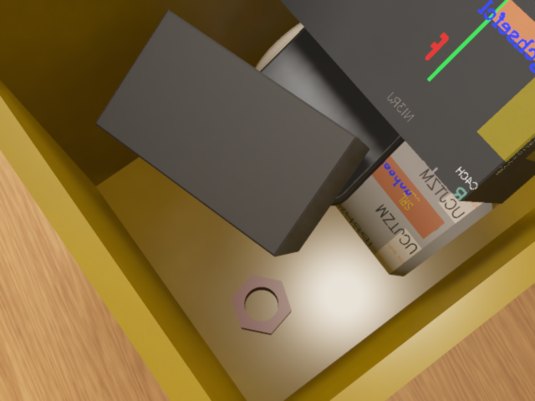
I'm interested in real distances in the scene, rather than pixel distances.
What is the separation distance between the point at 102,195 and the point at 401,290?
0.201 meters

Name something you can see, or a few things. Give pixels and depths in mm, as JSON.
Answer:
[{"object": "nut", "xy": [265, 286], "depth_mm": 430}]

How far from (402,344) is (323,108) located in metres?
0.137

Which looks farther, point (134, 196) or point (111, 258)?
point (134, 196)

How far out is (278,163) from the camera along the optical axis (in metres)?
0.275

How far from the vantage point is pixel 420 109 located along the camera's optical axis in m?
0.284

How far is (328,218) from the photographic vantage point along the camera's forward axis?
0.457 m

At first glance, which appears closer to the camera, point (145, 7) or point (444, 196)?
point (145, 7)

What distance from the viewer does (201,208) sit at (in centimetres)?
45.9

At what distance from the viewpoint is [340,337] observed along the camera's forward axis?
43.9cm

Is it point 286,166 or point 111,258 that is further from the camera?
point 286,166

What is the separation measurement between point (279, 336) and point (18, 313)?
164mm

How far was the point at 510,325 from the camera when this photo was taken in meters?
0.444

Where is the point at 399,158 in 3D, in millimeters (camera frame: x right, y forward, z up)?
(71, 384, 23)

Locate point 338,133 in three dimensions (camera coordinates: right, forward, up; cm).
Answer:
(2.7, 27.0, 2.6)

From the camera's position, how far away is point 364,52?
29.7cm

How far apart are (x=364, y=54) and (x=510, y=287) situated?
118 mm

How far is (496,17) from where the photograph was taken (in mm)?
269
